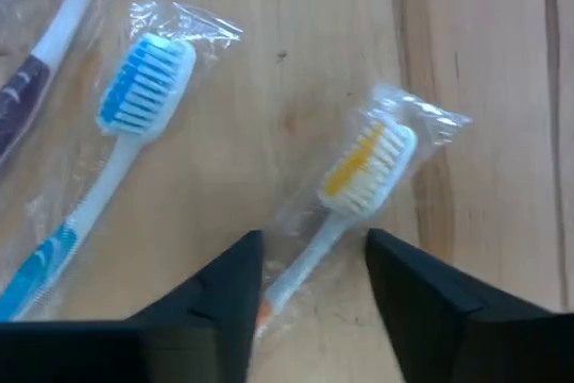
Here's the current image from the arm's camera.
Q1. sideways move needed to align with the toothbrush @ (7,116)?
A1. Left by 94 millimeters.

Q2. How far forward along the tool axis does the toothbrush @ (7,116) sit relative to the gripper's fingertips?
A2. About 7 millimeters.

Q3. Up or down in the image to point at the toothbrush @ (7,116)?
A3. Up.

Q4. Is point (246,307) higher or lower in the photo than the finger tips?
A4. Lower.

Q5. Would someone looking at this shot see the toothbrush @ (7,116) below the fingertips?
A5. No.

